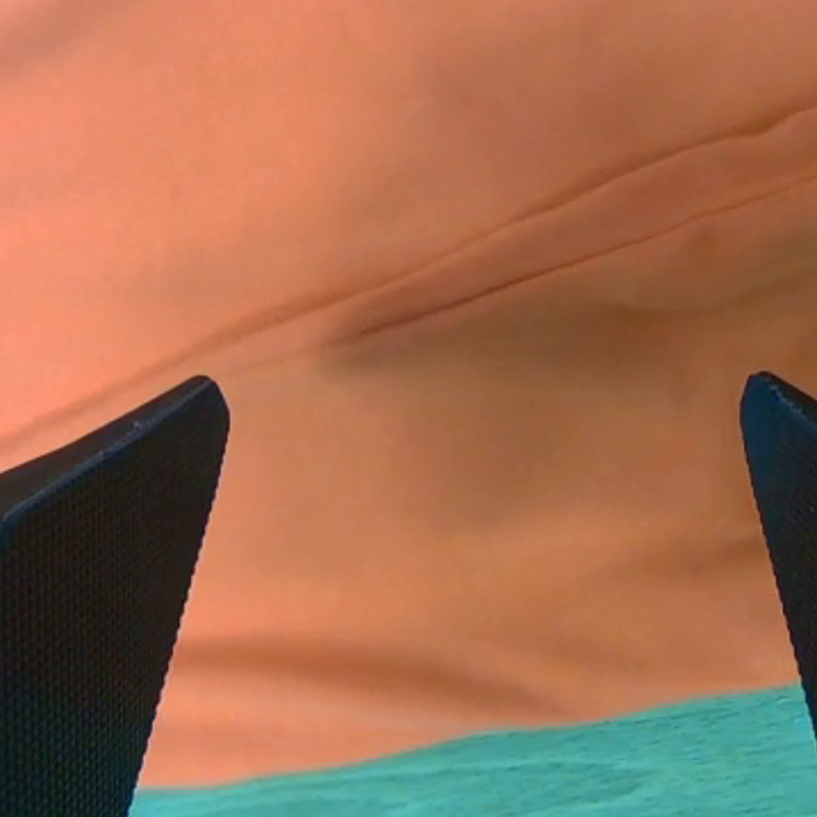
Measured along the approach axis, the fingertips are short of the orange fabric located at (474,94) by 5 cm.
